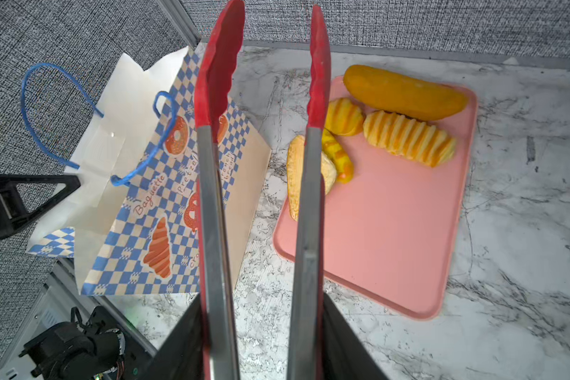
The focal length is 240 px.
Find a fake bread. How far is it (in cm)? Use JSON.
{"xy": [409, 139], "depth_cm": 39.6}
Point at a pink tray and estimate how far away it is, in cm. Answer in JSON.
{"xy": [392, 241], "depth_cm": 38.6}
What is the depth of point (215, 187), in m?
0.094
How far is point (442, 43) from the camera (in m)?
0.486
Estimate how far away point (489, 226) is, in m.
0.353
